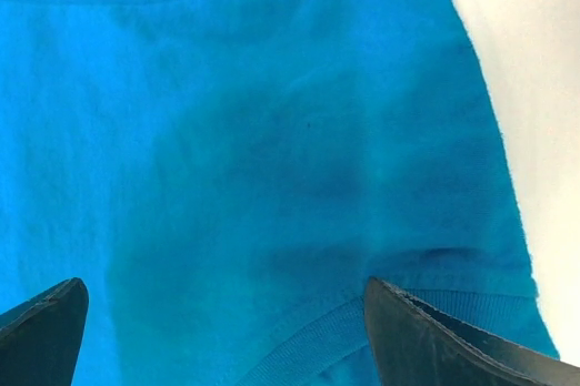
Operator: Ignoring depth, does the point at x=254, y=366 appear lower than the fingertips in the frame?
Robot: yes
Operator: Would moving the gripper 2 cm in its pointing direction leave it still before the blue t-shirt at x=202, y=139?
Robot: yes
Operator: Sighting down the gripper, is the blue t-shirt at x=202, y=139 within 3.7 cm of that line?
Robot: yes
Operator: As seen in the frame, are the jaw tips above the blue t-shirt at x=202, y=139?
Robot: no
